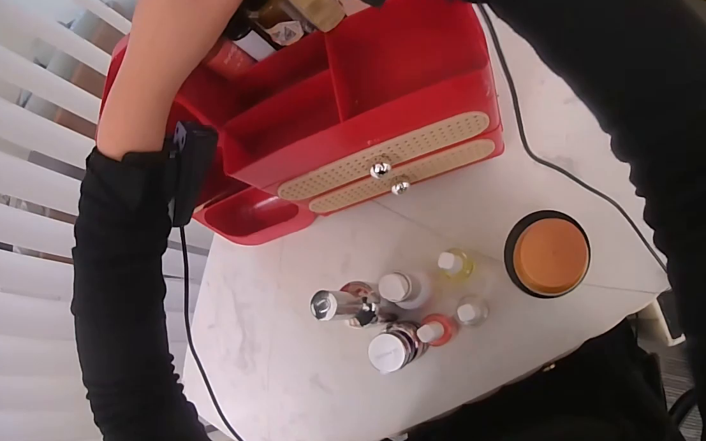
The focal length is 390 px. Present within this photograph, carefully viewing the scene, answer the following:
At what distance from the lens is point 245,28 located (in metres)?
0.292

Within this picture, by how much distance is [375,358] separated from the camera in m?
0.334

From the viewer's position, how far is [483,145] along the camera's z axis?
0.348m

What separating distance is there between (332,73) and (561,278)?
0.764 feet

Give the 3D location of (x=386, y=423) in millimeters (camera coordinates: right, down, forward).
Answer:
(30, 225, 391)

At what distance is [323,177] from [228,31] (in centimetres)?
15.4

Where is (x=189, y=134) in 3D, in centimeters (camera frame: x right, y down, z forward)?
(-11.0, -5.6, 23.9)

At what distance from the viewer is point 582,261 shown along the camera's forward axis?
26.1cm

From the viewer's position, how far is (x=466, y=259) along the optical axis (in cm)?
35.6

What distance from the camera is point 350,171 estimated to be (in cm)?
34.1

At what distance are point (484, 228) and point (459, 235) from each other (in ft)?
0.091

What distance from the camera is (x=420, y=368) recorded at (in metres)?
0.387

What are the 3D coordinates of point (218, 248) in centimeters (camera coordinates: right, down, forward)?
(-19.1, 3.9, 53.1)

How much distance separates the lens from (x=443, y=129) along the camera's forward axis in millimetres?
303

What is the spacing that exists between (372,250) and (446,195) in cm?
10.1

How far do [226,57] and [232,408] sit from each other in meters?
0.439

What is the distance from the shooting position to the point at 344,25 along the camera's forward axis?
11.54 inches
